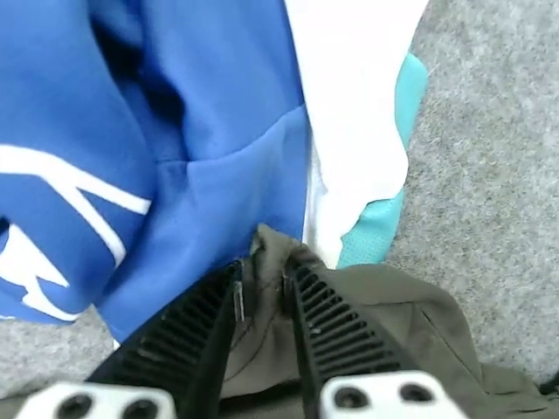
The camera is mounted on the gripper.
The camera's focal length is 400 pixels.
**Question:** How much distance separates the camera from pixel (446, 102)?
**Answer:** Around 15.5 cm.

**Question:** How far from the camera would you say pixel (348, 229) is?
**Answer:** 13.5 cm or so.

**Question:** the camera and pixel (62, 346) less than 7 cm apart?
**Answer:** No

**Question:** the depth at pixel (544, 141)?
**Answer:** About 16.5 cm.

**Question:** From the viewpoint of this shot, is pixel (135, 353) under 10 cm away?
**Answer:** Yes

